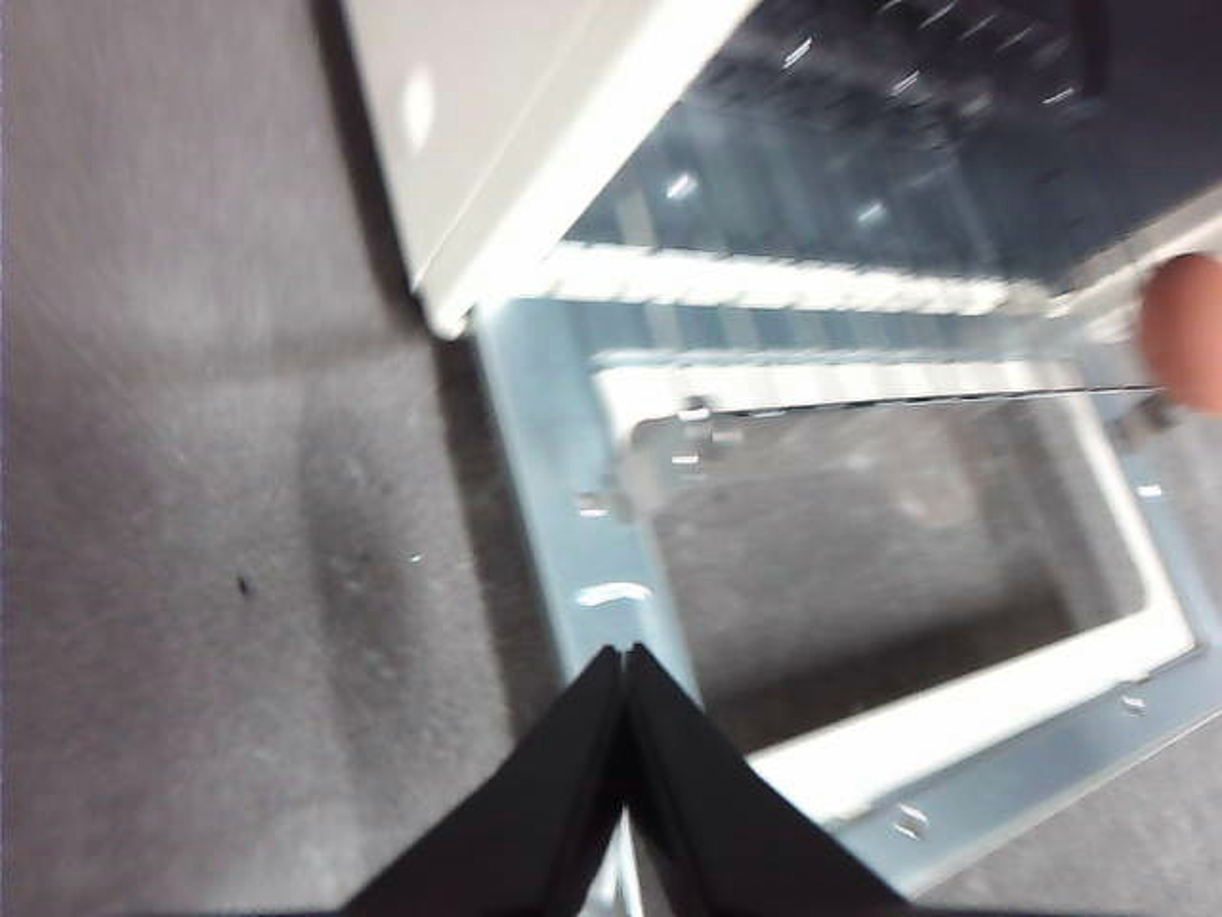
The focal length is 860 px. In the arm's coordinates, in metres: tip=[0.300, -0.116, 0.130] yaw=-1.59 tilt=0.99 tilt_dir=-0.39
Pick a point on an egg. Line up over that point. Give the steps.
Egg: pixel (1180, 300)
Going straight down, the gripper lands at: (412, 791)
Error right in the picture ≈ 0.221 m
Error up in the picture ≈ 0.162 m
Picture right, in the arm's axes = (cos(yaw), sin(yaw)) = (cos(-1.59), sin(-1.59)) = (-0.019, -1.000)
Picture up, in the arm's axes = (-sin(yaw), cos(yaw)) = (1.000, -0.019)
Move = error right × picture right + error up × picture up = 0.221 × (-0.019, -1.000) + 0.162 × (1.000, -0.019) = (0.158, -0.224) m
New position = tip + move = (0.300, -0.116) + (0.158, -0.224) = (0.458, -0.340) m
Distance to move = √(0.158² + (-0.224)²) = 0.274 m
Lined up before the move (within 0.02 m)? 0.274 ≥ 0.02, so no
